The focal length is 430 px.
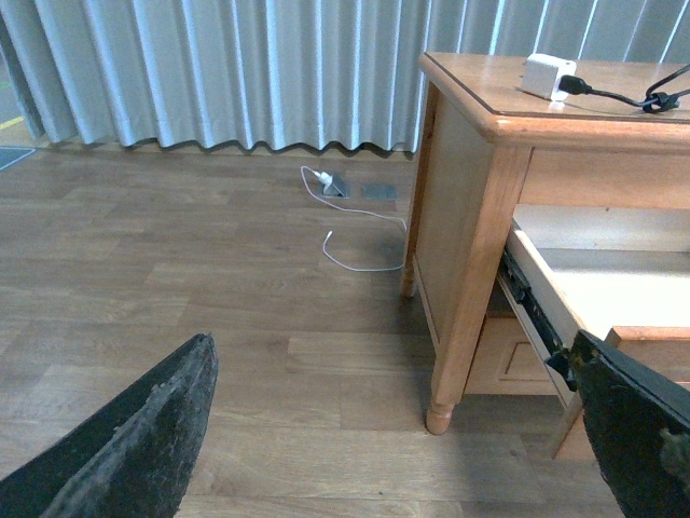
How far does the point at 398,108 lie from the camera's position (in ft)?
5.353

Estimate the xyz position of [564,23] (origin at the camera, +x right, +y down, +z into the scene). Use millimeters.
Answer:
(722, -793, 1397)

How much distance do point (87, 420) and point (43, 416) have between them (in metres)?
0.806

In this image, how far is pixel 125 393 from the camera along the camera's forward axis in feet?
0.245

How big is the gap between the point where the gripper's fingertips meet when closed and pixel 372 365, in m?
0.730

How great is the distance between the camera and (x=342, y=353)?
2.749 ft

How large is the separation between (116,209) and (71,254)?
0.825 ft

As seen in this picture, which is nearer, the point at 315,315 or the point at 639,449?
the point at 639,449

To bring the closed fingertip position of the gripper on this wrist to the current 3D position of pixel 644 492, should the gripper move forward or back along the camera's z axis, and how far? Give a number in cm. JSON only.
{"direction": "back", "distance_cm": 2.5}

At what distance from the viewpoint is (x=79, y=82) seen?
1571 millimetres

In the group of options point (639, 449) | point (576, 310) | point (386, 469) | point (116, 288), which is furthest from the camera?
point (116, 288)

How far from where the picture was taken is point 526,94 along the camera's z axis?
455mm

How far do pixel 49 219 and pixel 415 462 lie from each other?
120.8 cm

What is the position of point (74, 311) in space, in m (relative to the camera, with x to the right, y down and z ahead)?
(-0.578, 0.099, 0.915)

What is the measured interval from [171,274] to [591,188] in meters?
0.905

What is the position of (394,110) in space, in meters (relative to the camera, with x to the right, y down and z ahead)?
(0.188, -0.586, 1.630)

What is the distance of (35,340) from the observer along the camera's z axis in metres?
0.840

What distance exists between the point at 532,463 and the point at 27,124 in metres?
1.982

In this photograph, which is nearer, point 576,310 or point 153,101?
point 576,310

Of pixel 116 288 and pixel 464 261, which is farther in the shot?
pixel 116 288

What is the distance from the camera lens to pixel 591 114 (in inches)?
15.31

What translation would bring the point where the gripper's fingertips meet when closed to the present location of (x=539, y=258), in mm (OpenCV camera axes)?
(184, -28, 322)

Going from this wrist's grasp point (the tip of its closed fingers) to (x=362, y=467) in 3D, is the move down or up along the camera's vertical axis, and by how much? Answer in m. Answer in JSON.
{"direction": "down", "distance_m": 0.279}

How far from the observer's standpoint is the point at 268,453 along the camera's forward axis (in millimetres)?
650

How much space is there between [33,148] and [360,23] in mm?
1363

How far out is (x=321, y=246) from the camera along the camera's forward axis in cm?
115.9

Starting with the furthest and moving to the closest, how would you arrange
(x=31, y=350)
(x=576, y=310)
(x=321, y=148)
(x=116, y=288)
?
(x=321, y=148)
(x=116, y=288)
(x=31, y=350)
(x=576, y=310)
